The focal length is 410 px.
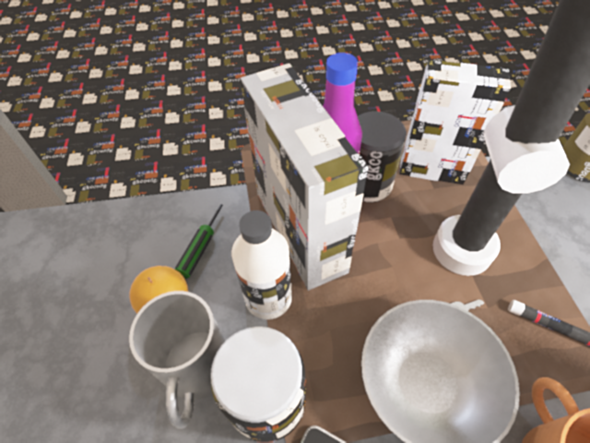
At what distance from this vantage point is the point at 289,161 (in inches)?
14.98

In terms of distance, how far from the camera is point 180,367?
0.359m

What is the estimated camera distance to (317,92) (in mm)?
2155

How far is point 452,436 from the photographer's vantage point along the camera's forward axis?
40.7 centimetres

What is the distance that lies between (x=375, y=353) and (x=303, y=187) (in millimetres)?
207

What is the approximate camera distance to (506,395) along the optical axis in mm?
410

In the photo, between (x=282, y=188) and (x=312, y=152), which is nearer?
(x=312, y=152)

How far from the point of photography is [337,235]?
0.440 meters

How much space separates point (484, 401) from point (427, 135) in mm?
328

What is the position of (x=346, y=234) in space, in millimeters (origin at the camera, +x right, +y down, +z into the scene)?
(56, 15, 447)

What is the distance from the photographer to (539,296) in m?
0.507

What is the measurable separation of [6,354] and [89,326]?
9.5 centimetres

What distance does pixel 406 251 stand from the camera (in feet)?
1.797

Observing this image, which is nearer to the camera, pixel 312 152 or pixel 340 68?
pixel 312 152

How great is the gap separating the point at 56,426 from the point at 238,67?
214.6cm

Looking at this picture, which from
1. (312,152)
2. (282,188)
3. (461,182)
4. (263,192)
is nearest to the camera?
(312,152)

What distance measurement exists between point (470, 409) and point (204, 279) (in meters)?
0.340

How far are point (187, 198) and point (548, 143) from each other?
17.96 inches

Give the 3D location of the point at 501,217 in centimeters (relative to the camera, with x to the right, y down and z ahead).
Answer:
(22.5, -0.4, 44.6)

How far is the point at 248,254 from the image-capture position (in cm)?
39.5

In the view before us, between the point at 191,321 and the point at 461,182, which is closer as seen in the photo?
the point at 191,321

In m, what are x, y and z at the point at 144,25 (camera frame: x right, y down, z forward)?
(-0.940, -1.222, 2.562)

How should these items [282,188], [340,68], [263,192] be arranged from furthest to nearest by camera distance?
1. [263,192]
2. [282,188]
3. [340,68]
